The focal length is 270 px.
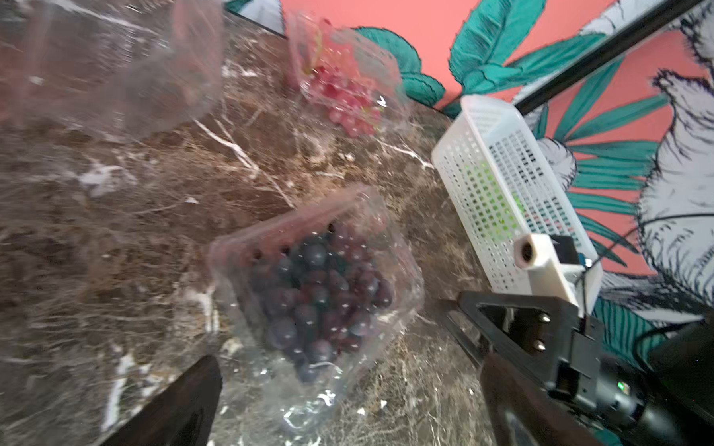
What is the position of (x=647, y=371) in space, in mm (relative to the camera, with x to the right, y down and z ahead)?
(227, 108, 220)

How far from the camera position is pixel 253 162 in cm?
28.1

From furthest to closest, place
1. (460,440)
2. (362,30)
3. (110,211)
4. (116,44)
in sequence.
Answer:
(362,30)
(460,440)
(116,44)
(110,211)

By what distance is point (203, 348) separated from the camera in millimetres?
202

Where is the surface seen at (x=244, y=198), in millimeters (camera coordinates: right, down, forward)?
(-112, -23, 262)

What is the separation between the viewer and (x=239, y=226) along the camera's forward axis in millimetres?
249

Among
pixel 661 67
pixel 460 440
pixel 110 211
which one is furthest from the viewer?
pixel 661 67

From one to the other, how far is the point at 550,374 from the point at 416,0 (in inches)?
19.03

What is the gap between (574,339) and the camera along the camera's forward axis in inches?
7.95

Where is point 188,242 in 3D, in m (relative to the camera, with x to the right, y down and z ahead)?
(-0.141, 0.015, 0.220)

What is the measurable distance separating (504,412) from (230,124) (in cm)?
30.6

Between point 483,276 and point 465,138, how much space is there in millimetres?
219

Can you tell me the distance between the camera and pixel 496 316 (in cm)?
24.8

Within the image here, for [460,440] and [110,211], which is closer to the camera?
[110,211]

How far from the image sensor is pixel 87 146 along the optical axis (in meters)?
0.200

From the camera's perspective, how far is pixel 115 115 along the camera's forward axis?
218mm

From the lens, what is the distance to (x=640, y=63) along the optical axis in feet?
1.739

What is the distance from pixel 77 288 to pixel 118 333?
38 millimetres

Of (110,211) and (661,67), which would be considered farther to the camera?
(661,67)

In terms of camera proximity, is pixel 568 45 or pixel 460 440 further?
pixel 568 45

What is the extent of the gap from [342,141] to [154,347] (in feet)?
0.967

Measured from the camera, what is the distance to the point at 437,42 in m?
0.488

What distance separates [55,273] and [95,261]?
0.78 inches
